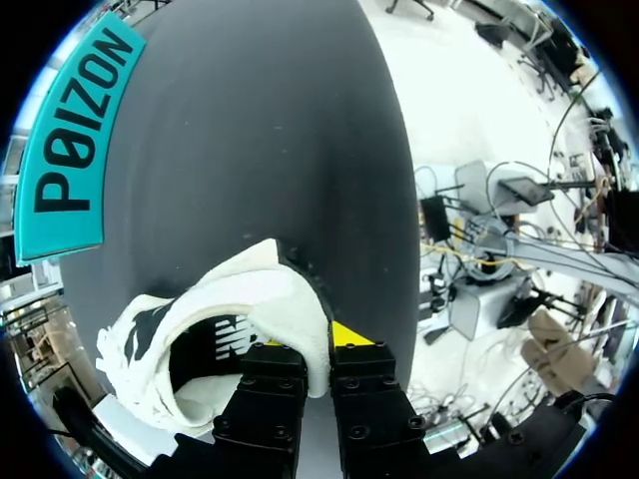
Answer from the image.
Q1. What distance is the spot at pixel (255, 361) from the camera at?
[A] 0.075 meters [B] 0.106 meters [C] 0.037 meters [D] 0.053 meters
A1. A

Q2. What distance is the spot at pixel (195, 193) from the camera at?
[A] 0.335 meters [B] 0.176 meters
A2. B

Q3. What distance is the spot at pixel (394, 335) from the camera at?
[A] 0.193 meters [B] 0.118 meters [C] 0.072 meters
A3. A

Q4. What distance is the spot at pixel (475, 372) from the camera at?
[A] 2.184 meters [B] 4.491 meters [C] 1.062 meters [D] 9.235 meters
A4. C

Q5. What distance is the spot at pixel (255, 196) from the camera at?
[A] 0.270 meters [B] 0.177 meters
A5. B

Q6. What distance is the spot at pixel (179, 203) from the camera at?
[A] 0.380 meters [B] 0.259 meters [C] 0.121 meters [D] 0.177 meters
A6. D

